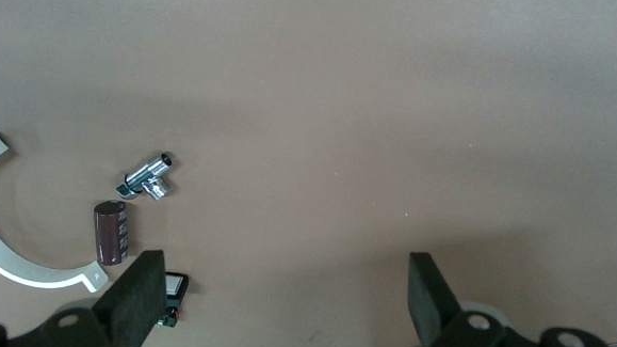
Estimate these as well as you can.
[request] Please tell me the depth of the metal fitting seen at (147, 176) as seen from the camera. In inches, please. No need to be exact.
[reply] 16 inches
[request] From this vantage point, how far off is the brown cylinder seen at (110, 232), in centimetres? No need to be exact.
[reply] 42 centimetres
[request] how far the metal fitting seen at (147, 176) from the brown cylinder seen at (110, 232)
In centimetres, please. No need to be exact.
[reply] 7 centimetres
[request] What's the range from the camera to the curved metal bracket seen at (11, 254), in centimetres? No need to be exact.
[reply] 46 centimetres
